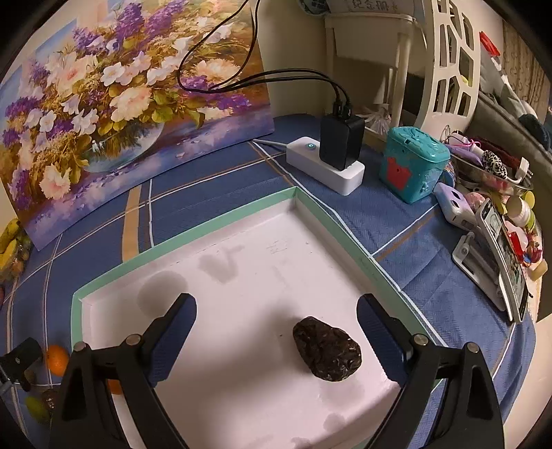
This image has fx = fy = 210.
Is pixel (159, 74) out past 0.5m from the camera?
no
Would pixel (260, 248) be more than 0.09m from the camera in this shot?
yes
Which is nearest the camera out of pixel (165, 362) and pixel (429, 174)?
pixel (165, 362)
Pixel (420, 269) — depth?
0.185m
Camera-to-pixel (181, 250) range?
0.202m
